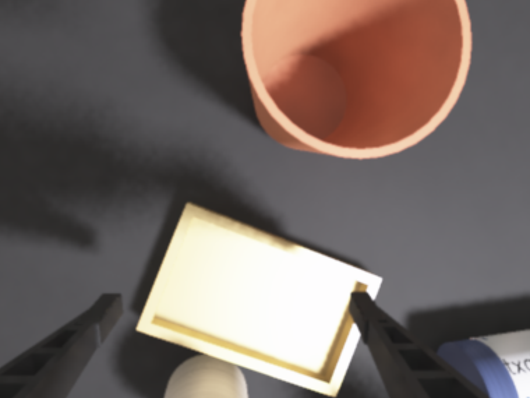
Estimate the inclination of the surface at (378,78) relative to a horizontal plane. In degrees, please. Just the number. 82
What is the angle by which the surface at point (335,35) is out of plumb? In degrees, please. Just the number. 8
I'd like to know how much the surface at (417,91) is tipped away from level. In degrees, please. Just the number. 82
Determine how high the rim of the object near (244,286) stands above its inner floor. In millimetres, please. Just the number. 10
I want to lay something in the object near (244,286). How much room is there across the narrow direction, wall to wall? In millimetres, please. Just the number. 61
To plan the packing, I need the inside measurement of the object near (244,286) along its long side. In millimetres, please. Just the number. 105
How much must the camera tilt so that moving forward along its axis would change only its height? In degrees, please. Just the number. 7
